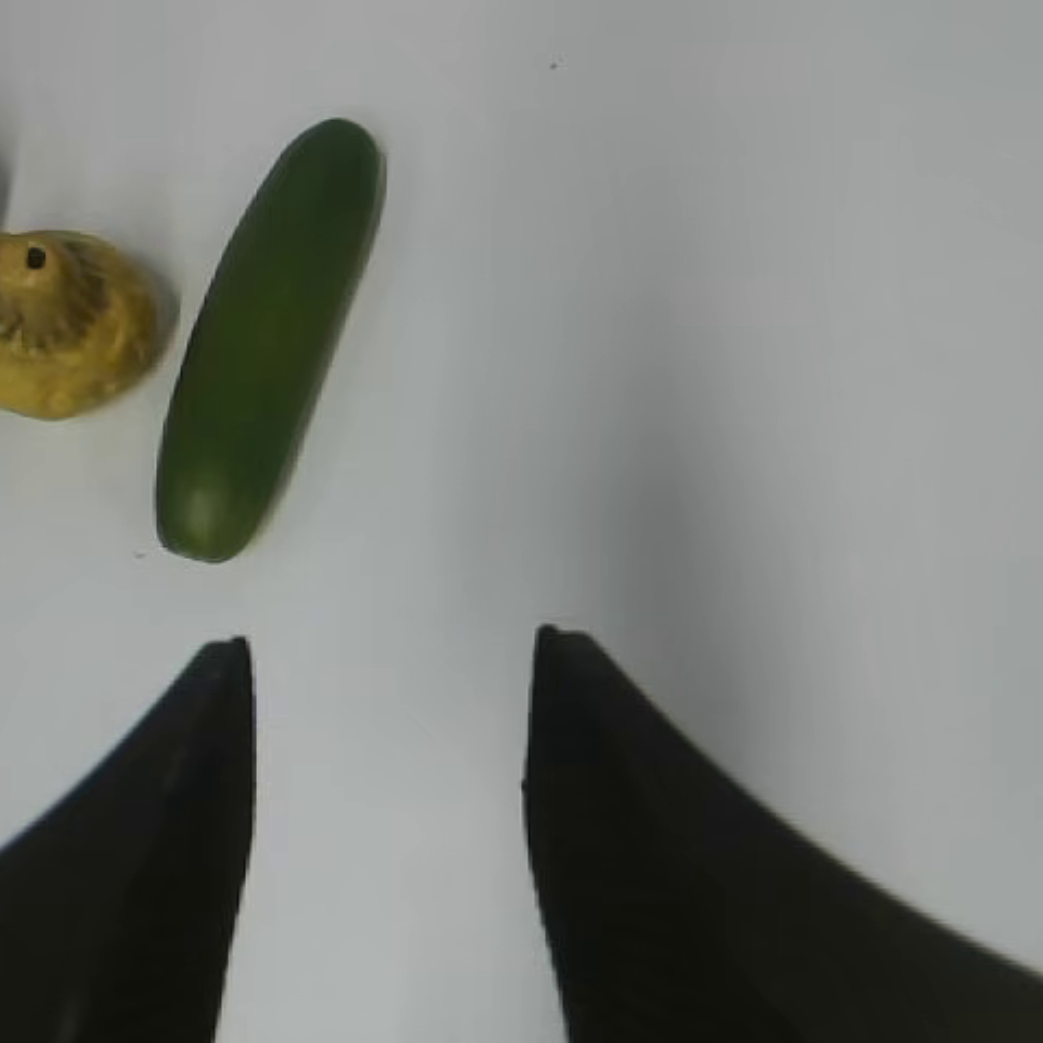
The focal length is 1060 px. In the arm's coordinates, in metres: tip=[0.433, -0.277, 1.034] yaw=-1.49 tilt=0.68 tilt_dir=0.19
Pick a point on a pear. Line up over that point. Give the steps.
Pear: pixel (51, 327)
Going straight down, the gripper lands at: (439, 739)
Error right in the image ≈ -0.126 m
Error up in the image ≈ 0.135 m
Image right, in the arm's axes = (cos(yaw), sin(yaw)) = (cos(-1.49), sin(-1.49)) = (0.081, -0.997)
Image up, in the arm's axes = (-sin(yaw), cos(yaw)) = (0.997, 0.081)
Move = error right × image right + error up × image up = -0.126 × (0.081, -0.997) + 0.135 × (0.997, 0.081) = (0.124, 0.137) m
Goal = tip + move = (0.433, -0.277) + (0.124, 0.137) = (0.557, -0.140) m
Length of the move = √(0.124² + 0.137²) = 0.185 m
Lined up before moving (within 0.02 m)? 0.185 ≥ 0.02, so no
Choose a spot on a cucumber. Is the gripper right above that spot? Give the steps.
Cucumber: pixel (266, 331)
Going straight down, the gripper lands at: (439, 739)
Error right in the image ≈ -0.057 m
Error up in the image ≈ 0.139 m
Image right, in the arm's axes = (cos(yaw), sin(yaw)) = (cos(-1.49), sin(-1.49)) = (0.081, -0.997)
Image up, in the arm's axes = (-sin(yaw), cos(yaw)) = (0.997, 0.081)
Move = error right × image right + error up × image up = -0.057 × (0.081, -0.997) + 0.139 × (0.997, 0.081) = (0.134, 0.068) m
Goal = tip + move = (0.433, -0.277) + (0.134, 0.068) = (0.567, -0.209) m
Length of the move = √(0.134² + 0.068²) = 0.150 m
Lined up (within 0.02 m)? 0.150 ≥ 0.02, so no
